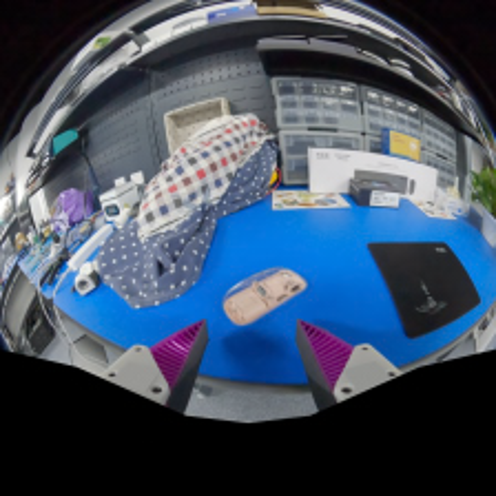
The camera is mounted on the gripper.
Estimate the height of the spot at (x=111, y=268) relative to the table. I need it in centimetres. It's 1.7 cm up.
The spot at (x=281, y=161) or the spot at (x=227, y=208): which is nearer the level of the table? The spot at (x=227, y=208) is lower.
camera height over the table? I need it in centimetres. It's 19.8 cm up.
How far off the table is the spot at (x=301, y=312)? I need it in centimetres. It's 0.0 cm up.
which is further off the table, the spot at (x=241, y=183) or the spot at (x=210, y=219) It's the spot at (x=241, y=183).
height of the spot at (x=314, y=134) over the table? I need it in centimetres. It's 18.6 cm up.
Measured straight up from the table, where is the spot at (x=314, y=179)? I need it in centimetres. It's 5.0 cm up.
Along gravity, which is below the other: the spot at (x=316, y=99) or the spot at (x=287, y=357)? It's the spot at (x=287, y=357).
